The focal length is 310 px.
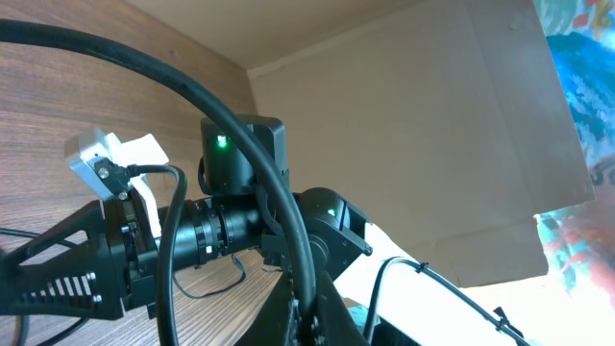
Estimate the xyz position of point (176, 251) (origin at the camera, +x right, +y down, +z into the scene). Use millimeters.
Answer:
(-101, 60, 238)

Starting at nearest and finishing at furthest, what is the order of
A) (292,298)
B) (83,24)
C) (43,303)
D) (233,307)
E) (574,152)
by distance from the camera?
(292,298) → (43,303) → (83,24) → (233,307) → (574,152)

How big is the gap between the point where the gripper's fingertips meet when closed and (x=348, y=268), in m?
0.175

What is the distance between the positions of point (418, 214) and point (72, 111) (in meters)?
0.789

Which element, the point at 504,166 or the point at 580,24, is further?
the point at 580,24

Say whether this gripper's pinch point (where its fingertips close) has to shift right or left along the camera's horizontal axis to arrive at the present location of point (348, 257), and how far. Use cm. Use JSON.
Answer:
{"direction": "right", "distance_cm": 3.4}

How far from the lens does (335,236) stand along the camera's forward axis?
24.9 cm

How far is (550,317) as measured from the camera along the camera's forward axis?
1.997 m

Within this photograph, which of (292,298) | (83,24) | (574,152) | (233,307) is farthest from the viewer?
(574,152)

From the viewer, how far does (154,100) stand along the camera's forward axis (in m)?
0.545

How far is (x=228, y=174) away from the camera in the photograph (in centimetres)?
24.5

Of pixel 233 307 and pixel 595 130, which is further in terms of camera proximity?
pixel 595 130

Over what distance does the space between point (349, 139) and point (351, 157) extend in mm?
50

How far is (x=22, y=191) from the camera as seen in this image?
1.062 ft

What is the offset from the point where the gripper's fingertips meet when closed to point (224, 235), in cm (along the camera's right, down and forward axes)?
(-6.7, 1.7, 15.7)

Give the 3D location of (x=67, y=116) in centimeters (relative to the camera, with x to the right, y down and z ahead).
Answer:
(-30.4, -7.2, 39.0)

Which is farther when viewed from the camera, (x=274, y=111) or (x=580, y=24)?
(x=580, y=24)

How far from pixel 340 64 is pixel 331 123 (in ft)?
0.556

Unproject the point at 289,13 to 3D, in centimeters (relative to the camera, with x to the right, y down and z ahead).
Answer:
(-4.3, -37.8, 73.4)

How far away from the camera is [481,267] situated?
831mm

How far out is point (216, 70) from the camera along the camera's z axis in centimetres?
78.5

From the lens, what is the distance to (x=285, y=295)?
0.074m

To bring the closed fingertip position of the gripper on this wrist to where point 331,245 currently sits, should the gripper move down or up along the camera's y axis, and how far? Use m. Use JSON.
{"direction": "down", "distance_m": 0.024}

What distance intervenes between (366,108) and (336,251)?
2.267ft

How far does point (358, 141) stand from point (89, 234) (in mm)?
738

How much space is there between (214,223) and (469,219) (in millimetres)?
773

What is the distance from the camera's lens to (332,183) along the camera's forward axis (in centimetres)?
91.8
